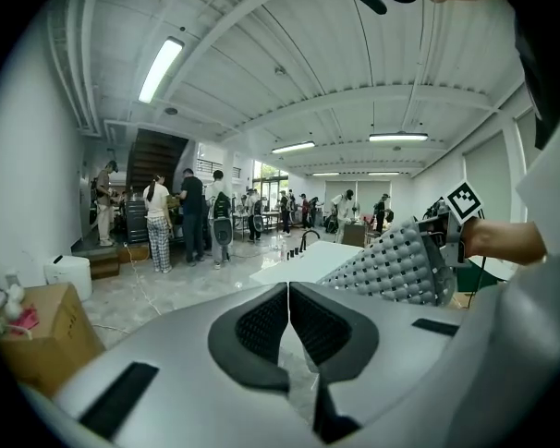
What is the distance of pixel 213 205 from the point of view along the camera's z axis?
87.75 inches

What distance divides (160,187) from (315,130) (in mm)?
3267

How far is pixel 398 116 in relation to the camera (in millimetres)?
1650

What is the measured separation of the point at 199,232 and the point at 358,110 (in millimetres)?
3676

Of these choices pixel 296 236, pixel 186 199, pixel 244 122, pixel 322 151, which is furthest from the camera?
pixel 296 236

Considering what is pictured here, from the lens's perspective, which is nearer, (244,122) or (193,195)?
(193,195)

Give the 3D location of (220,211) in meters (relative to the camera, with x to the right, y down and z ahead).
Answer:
(-1.002, -0.211, 2.251)

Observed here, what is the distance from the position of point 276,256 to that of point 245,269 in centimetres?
82.9

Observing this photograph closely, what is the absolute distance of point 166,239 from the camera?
1.921m

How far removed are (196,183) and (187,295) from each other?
5.868 feet

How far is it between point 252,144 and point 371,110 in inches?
123.90

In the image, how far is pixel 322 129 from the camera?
2.709 m

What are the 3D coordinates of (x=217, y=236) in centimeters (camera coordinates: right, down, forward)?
(-106.1, 21.1, 228.1)

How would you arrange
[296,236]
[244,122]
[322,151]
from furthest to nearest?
1. [296,236]
2. [322,151]
3. [244,122]

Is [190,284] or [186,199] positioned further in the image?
[186,199]

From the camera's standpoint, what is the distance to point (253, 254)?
3.037 metres

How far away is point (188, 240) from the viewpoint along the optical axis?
7.267 feet

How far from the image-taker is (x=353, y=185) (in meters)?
4.766

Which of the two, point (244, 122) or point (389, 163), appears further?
point (389, 163)

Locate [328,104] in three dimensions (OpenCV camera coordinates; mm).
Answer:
(718, -1797, 1624)

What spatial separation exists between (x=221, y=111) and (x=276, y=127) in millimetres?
1252

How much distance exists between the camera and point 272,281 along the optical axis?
1.074 m

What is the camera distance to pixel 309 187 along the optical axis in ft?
18.113
